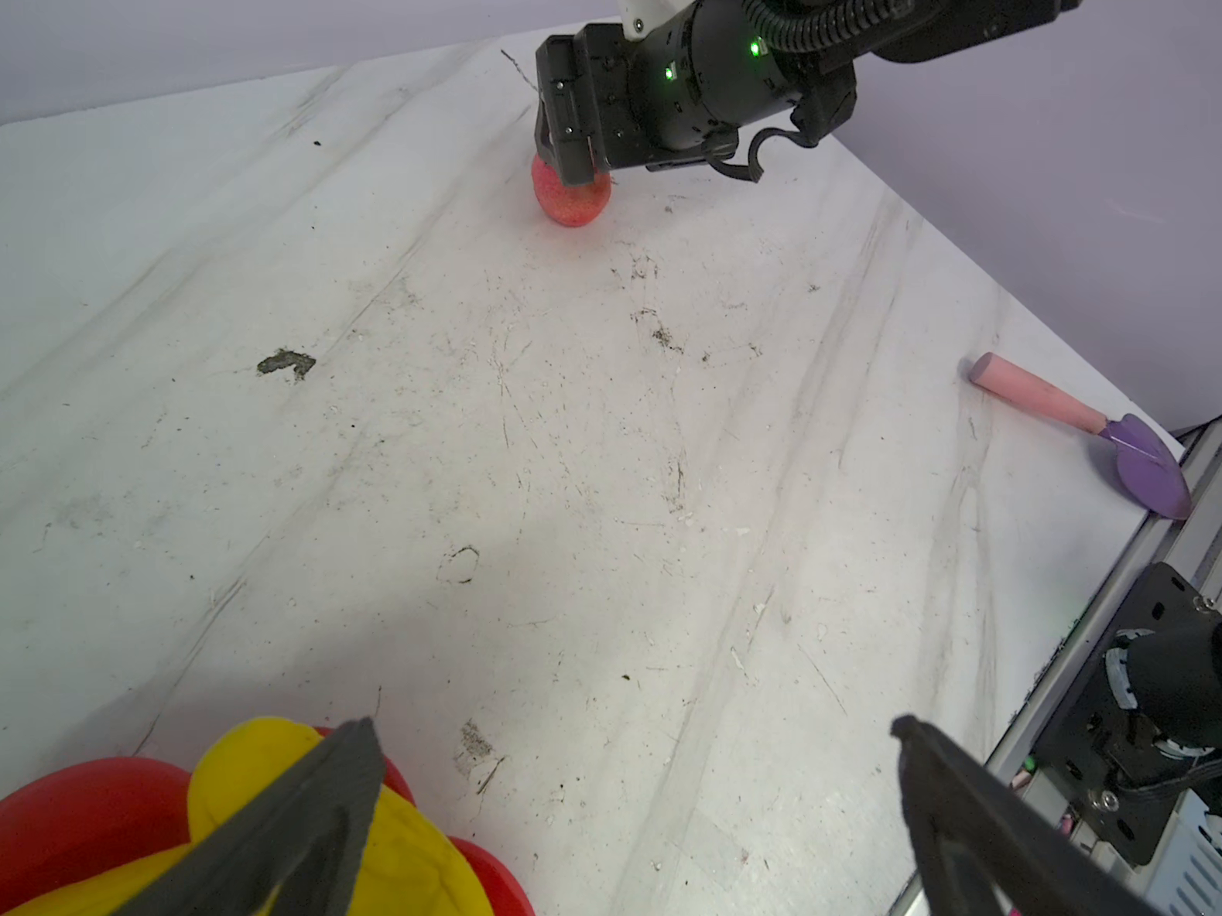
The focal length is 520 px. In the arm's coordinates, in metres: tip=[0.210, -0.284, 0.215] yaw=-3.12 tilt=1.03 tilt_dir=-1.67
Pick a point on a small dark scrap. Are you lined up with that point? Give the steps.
Small dark scrap: pixel (290, 359)
Spot straight below the gripper: (564, 789)
Gap right in the picture ≈ -0.188 m
Gap up in the picture ≈ 0.222 m
Picture right, in the arm's axes = (cos(yaw), sin(yaw)) = (cos(-3.12), sin(-3.12)) = (-1.000, -0.022)
Picture up, in the arm's axes = (-sin(yaw), cos(yaw)) = (0.022, -1.000)
Move = gap right * picture right + gap up * picture up = -0.188 * (-1.000, -0.022) + 0.222 * (0.022, -1.000) = (0.193, -0.218) m
Goal = tip + move = (0.210, -0.284) + (0.193, -0.218) = (0.403, -0.502) m
Length of the move = sqrt(0.193^2 + (-0.218)^2) = 0.291 m
Lined up (within 0.02 m)? 0.291 >= 0.02, so no
